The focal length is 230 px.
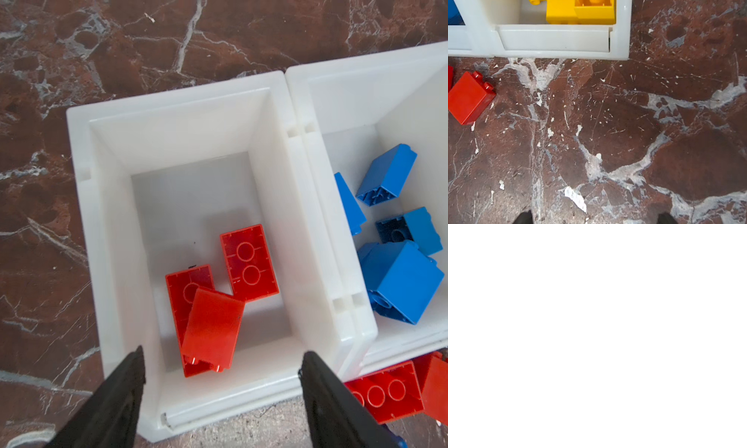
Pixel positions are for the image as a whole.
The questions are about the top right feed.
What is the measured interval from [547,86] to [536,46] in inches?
1.80

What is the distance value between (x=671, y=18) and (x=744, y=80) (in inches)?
3.18

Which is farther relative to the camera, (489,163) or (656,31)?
(489,163)

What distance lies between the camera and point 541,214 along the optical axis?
0.736ft

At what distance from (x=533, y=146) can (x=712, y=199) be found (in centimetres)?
16.4

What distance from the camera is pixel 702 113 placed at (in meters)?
0.206

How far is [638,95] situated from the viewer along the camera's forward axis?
213 mm

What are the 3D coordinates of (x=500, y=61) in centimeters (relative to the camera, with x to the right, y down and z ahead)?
(-9.9, -4.8, 23.1)

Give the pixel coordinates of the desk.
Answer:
(733, 133)

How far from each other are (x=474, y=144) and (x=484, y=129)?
18 millimetres

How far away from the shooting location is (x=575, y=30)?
176mm

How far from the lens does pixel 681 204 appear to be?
208mm

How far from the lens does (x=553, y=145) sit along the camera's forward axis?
22.3 centimetres

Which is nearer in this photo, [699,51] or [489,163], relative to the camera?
[699,51]

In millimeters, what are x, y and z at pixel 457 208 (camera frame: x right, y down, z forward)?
(-140, 89, 235)

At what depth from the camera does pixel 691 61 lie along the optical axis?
20.7 cm

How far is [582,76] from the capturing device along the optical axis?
22.0 cm
